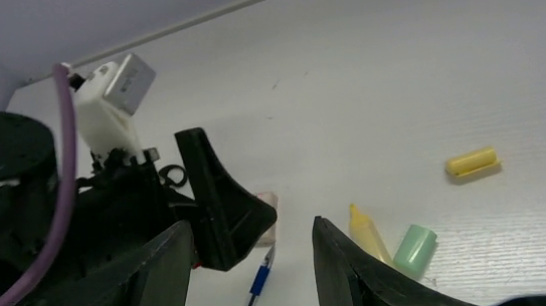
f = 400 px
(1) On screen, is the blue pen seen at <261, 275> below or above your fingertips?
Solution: below
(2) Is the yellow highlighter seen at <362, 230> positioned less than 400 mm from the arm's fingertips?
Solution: yes
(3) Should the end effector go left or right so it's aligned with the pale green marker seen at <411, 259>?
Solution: right
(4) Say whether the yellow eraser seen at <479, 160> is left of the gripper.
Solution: no
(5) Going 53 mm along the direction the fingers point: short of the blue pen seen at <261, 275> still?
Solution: yes
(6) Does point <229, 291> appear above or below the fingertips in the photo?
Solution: below
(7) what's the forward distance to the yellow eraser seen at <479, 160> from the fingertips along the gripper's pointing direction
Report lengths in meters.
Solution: roughly 0.153 m
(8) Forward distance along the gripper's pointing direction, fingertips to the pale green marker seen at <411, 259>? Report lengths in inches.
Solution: roughly 3.1 in
